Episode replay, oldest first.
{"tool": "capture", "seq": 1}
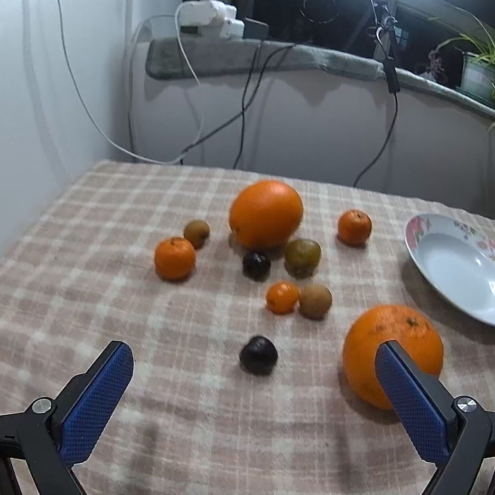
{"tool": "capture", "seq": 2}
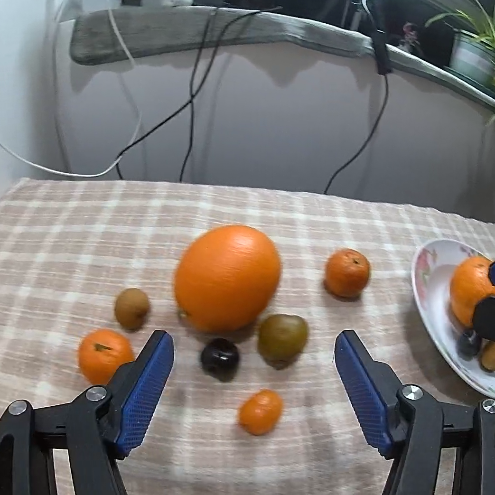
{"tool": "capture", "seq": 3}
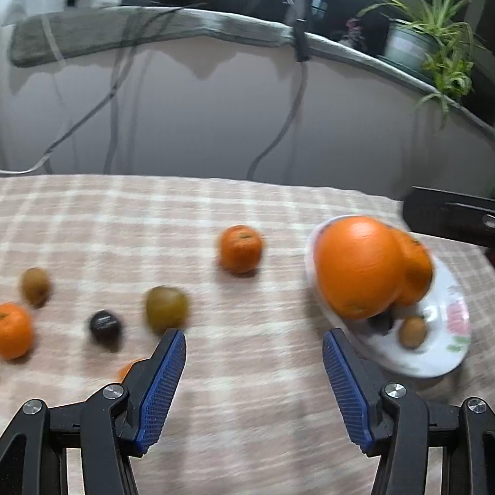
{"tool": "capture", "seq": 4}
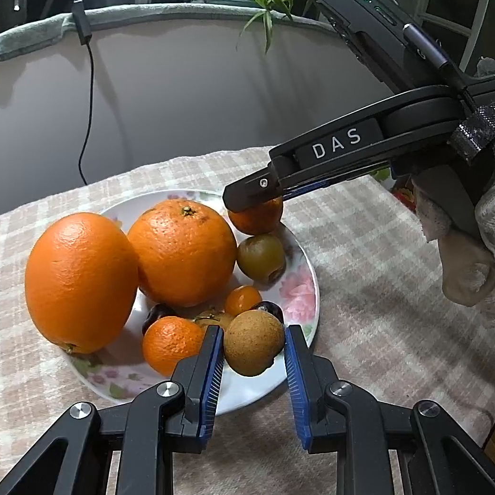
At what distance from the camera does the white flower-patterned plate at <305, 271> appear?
~19.7 centimeters
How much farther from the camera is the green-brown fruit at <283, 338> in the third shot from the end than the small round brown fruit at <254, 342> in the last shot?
6.6 centimeters
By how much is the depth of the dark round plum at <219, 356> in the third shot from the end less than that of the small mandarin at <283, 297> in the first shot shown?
5.7 centimeters
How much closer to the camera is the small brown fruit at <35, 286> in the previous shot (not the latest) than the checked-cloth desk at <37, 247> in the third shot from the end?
5.2 centimeters
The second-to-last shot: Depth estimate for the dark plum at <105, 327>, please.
~16.1 centimeters
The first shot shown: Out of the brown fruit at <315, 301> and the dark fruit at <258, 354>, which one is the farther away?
The brown fruit
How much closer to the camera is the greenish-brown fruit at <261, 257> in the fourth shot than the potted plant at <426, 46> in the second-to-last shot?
19.6 centimeters
